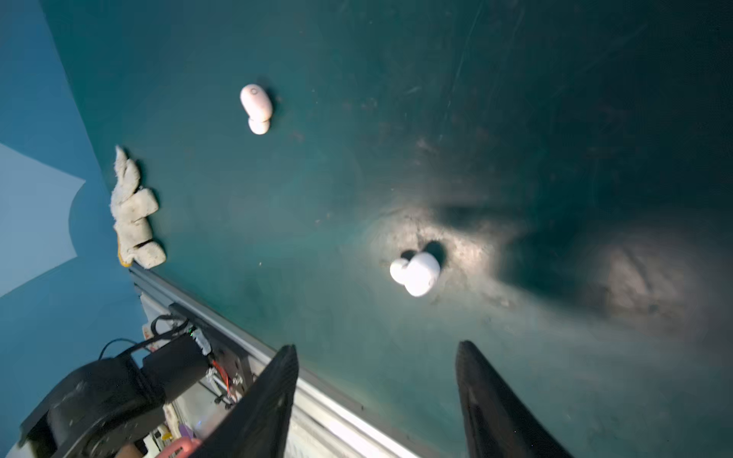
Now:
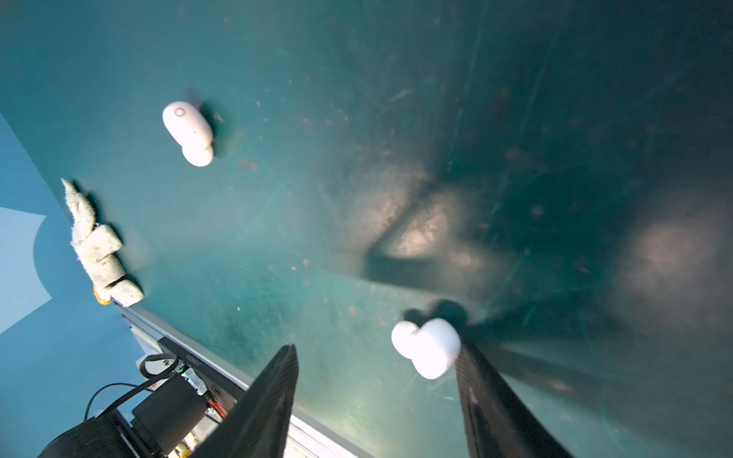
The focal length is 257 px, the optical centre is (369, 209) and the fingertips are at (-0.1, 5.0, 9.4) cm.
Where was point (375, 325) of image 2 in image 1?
[376, 265]
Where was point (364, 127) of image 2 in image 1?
[386, 110]
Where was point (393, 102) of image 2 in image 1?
[408, 94]
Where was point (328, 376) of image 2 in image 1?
[331, 323]
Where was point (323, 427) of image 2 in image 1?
[321, 380]
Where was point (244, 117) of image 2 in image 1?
[300, 99]
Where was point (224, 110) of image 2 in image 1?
[285, 93]
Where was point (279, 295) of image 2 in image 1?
[299, 249]
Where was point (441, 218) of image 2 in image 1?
[432, 176]
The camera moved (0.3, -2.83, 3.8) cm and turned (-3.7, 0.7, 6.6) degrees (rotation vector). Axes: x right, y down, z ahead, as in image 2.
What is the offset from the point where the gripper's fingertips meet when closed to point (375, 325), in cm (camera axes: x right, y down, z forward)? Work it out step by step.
In image 1: (376, 265)
Lens distortion: small
Corrected for the turn = (376, 265) rotated by (3.7, -0.7, -6.6) degrees = (378, 247)
Parallax in y = 247 - 325 = -78 px
Pixels from centre = 247 - 209 = 38 px
Depth = (focal length * move down - pixels from centre * move ahead) / parallax = (257 * (-2.83) - 38 * 3.8) / (-78) = (-727.31 - 144.4) / (-78) = -871.71 / (-78) = 11.2 cm
Right of the camera ≈ 0.3 cm
Down from the camera ≈ 4.8 cm
From the fingertips = (right, down, depth) - fingertips = (0.3, 4.8, 11.2) - (-0.1, 5.0, 9.4) = (0.4, -0.2, 1.8) cm
Between the fingers? no
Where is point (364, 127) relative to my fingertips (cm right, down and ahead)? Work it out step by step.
In image 1: (386, 110)
Lens distortion: small, but non-square pixels can throw off triangulation
Estimated depth ≈ 8.3 cm
Right of the camera ≈ -0.2 cm
Down from the camera ≈ -2.5 cm
From the fingertips = (right, down, depth) - fingertips = (-0.2, -2.5, 8.3) - (-0.1, 5.0, 9.4) = (-0.1, -7.5, -1.1) cm
Between the fingers? no
